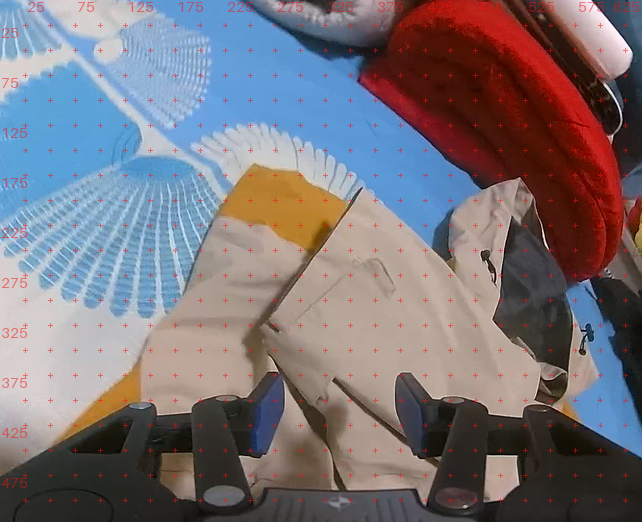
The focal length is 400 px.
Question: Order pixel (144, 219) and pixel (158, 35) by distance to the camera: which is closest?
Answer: Weighing pixel (144, 219) against pixel (158, 35) for camera distance, the nearer is pixel (144, 219).

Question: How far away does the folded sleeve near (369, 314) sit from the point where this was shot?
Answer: Looking through the camera, the folded sleeve near (369, 314) is about 8.1 in away.

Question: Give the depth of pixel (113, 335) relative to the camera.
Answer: Pixel (113, 335) sits 7.7 in from the camera.

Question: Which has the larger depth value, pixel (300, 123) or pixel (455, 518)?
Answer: Comparing pixel (455, 518) and pixel (300, 123), the more distant object is pixel (300, 123).

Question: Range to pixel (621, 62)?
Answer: The camera sees pixel (621, 62) at a depth of 18.5 in.

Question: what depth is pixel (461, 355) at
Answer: From the look of it, pixel (461, 355) is 8.7 in from the camera.

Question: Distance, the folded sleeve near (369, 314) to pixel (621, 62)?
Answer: Measured point to point, the folded sleeve near (369, 314) and pixel (621, 62) are 26.2 in apart.

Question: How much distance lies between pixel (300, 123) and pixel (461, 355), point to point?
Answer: distance from pixel (300, 123) to pixel (461, 355) is roughly 12.0 in

